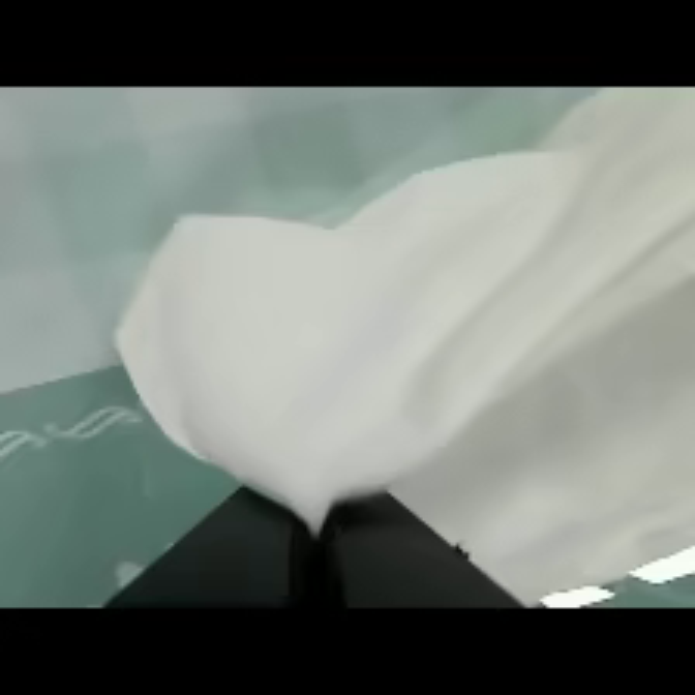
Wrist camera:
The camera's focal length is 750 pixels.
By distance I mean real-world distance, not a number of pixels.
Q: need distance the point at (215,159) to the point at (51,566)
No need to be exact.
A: Just about 16 centimeters.
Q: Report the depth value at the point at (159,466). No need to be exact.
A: It's about 27 centimeters away.
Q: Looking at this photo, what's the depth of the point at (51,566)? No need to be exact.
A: Approximately 27 centimeters.
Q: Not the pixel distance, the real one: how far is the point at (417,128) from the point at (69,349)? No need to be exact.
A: About 15 centimeters.
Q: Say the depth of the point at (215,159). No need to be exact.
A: Close to 27 centimeters.
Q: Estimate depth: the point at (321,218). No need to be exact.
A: The point at (321,218) sits about 28 centimeters away.
